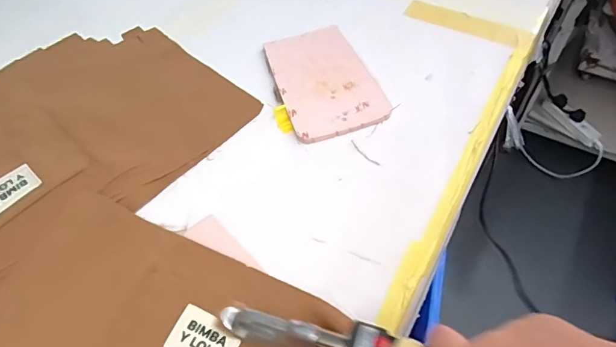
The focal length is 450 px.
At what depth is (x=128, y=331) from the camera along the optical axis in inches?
15.50

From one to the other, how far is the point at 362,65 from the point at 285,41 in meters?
0.115

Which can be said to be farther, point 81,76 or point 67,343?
point 81,76

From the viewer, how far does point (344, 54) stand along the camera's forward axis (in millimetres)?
577

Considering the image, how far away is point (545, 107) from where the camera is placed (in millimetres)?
1263

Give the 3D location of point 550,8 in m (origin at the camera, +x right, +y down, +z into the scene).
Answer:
(0.343, -0.233, 0.630)

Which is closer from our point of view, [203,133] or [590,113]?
[203,133]

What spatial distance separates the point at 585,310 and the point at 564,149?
452 millimetres

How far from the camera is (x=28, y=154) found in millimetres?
505

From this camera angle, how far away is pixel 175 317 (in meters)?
0.397

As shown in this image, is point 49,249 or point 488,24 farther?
point 488,24

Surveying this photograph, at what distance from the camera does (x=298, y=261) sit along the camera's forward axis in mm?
433

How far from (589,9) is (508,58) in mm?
421

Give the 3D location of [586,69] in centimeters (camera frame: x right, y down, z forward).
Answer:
(80.7, -30.1, 129.3)

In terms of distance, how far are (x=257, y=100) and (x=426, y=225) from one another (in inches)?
9.92

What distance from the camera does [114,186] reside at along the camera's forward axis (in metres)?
0.471

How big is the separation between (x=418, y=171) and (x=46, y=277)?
38.6 centimetres

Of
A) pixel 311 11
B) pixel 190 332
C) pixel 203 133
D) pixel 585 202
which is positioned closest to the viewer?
pixel 190 332

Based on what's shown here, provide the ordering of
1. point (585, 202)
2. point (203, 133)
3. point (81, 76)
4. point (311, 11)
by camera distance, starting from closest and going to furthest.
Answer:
point (203, 133) < point (81, 76) < point (311, 11) < point (585, 202)

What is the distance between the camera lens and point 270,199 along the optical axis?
1.552ft

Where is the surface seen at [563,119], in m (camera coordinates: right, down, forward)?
(0.716, -0.151, 1.250)

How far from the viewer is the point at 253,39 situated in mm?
643

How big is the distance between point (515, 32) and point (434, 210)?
304mm
